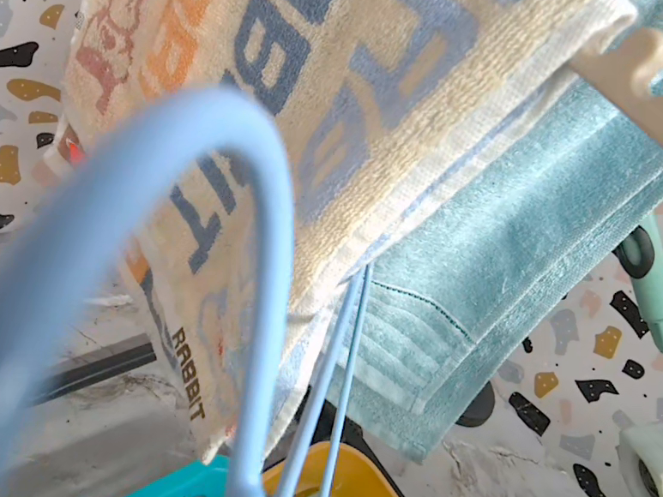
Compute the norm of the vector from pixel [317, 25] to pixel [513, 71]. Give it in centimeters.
approx. 7.9 centimeters

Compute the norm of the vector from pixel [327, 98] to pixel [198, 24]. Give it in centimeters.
approx. 9.3 centimeters

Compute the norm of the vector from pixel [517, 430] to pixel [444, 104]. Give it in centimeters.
approx. 70.3 centimeters

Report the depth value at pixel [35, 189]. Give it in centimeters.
approx. 60.9 centimeters

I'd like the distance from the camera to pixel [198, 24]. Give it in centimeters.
approx. 26.0 centimeters

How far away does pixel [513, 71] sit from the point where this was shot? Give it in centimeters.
approx. 16.5 centimeters

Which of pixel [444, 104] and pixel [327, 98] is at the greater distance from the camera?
pixel [327, 98]

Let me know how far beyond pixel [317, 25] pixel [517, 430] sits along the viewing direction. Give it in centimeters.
approx. 59.1 centimeters

